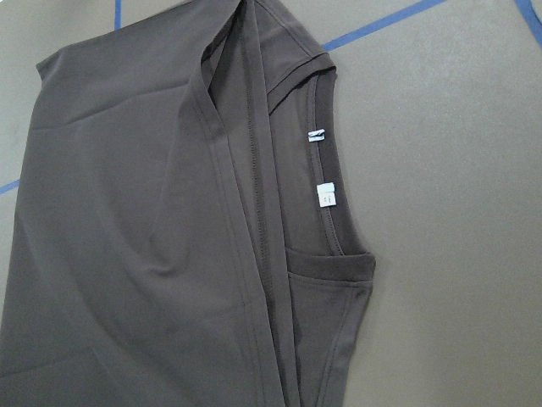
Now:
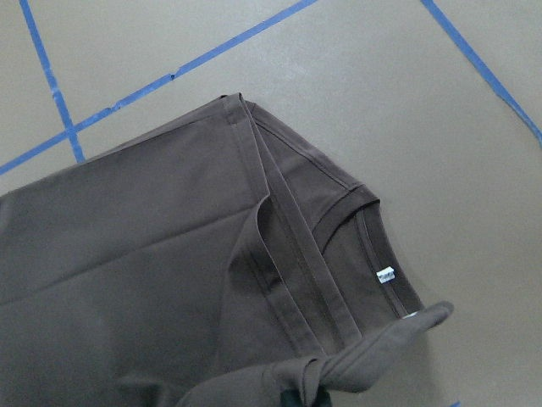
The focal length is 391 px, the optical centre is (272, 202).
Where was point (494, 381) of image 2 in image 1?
out of view
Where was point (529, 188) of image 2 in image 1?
out of view
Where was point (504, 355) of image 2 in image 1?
out of view
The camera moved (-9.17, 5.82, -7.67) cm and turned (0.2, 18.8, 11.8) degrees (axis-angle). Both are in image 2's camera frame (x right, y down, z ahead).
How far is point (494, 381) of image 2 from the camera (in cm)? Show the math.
In image 1: out of view, so can't triangulate
Estimated depth ≈ 29.9 cm
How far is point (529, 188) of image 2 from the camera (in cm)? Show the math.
In image 1: out of view, so can't triangulate
Estimated depth ≈ 33.3 cm
